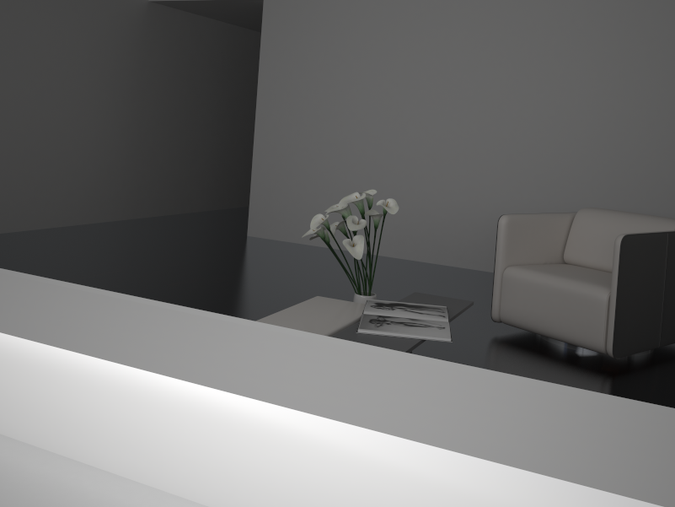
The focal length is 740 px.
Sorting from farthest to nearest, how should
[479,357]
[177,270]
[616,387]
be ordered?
1. [177,270]
2. [479,357]
3. [616,387]

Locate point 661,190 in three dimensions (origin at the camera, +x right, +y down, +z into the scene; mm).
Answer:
(2410, -467, 5484)

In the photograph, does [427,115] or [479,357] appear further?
[427,115]

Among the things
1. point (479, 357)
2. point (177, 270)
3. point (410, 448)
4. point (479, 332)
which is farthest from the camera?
point (177, 270)

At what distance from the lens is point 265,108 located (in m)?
6.91

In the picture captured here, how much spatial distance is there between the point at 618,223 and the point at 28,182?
4.86 meters

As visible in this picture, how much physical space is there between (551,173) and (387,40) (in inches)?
71.3

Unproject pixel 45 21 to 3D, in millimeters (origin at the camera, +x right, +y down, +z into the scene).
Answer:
(-2567, -2018, 6302)

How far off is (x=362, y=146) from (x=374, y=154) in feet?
0.45

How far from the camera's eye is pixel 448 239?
20.6 ft

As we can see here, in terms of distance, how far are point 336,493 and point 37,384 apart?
195 mm

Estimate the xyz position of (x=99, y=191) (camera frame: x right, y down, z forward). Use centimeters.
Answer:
(-233, -61, 725)

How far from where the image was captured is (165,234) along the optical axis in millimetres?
6923

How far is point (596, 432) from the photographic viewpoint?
14.5 inches

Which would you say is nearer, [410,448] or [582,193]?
[410,448]

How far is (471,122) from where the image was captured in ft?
19.9

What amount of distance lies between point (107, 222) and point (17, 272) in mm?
6791

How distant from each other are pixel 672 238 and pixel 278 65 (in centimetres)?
406

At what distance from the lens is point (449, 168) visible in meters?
6.19

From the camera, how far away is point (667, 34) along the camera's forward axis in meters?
5.31

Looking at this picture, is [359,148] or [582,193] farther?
[359,148]

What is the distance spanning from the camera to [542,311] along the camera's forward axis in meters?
3.99

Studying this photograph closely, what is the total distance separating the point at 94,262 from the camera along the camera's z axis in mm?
5395
